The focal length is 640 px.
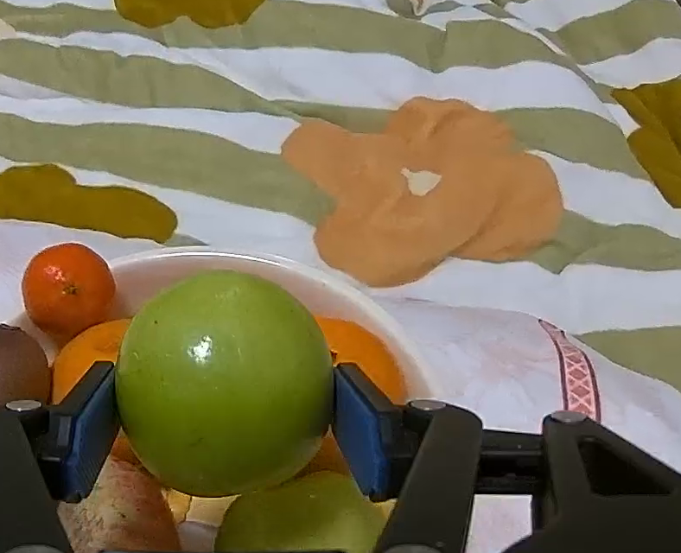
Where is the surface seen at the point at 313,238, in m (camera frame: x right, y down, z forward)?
(-0.024, -0.033, 0.574)

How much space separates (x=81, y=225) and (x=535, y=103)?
1.602ft

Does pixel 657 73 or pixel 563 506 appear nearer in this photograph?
pixel 563 506

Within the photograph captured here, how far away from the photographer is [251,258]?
0.269 meters

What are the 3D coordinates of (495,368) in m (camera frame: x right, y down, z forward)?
(0.070, 0.041, 0.280)

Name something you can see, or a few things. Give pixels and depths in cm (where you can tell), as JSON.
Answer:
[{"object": "green apple", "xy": [224, 383], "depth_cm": 11.8}, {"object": "striped floral quilt", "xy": [211, 80], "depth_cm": 70.9}, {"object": "bowl", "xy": [296, 273]}]

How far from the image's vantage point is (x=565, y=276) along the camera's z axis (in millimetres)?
555

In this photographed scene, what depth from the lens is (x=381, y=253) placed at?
56.8cm

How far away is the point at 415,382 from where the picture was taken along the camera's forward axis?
23.5 centimetres

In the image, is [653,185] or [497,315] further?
[653,185]

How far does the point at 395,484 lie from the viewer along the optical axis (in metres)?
0.101

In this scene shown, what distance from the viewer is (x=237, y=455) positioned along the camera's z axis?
12.0 cm

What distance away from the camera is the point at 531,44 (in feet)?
2.338

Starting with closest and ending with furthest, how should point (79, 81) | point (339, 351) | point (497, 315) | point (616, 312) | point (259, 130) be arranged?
point (339, 351) < point (497, 315) < point (616, 312) < point (259, 130) < point (79, 81)

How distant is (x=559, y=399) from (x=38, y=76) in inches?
28.04

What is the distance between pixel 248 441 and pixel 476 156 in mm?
556

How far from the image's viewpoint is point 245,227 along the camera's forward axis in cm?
57.4

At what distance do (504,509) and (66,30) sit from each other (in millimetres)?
819
